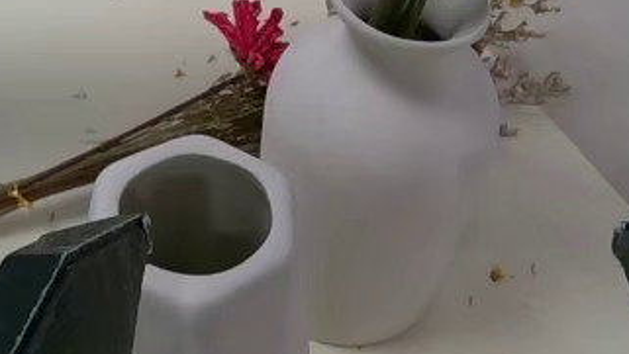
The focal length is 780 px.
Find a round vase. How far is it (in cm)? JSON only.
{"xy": [379, 167], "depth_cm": 22.5}
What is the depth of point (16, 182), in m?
0.30
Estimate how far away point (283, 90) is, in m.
0.24
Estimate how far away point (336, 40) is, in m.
0.23
